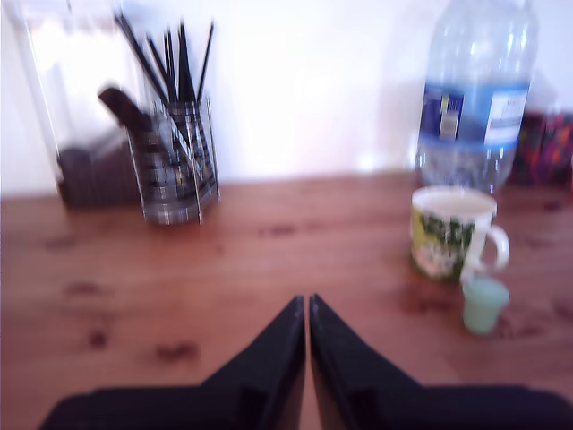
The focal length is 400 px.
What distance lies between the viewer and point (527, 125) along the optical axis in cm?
66.3

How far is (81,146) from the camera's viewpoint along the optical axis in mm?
621

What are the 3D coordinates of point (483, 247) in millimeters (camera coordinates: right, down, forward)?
(199, 30, 416)

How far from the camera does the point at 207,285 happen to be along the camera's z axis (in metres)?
0.430

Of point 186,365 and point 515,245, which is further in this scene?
point 515,245

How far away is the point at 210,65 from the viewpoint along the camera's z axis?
0.641 meters

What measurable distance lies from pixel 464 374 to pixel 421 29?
0.577 metres

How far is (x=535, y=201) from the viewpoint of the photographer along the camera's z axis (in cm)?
63.2

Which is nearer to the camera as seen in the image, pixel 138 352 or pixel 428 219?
pixel 138 352

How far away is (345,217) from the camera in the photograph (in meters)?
0.582

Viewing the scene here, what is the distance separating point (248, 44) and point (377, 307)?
1.515 ft

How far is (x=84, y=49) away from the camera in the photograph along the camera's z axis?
606 millimetres

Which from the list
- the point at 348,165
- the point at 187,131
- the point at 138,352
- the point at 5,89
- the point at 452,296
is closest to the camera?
the point at 138,352

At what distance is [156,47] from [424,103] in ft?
1.412

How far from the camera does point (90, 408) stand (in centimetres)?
5.6

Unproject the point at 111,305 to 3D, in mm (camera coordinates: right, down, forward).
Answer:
(-175, 85, 400)

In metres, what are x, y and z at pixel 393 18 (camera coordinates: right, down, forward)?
(0.171, -0.328, 0.664)

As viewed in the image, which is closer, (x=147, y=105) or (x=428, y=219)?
(x=428, y=219)

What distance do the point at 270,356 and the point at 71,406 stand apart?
0.042 meters

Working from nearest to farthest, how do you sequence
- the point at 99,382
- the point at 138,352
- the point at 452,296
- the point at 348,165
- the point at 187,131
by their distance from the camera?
the point at 99,382 → the point at 138,352 → the point at 452,296 → the point at 187,131 → the point at 348,165

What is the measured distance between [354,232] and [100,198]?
0.381 m

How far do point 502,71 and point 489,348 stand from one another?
0.428m

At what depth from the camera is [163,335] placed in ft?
1.179
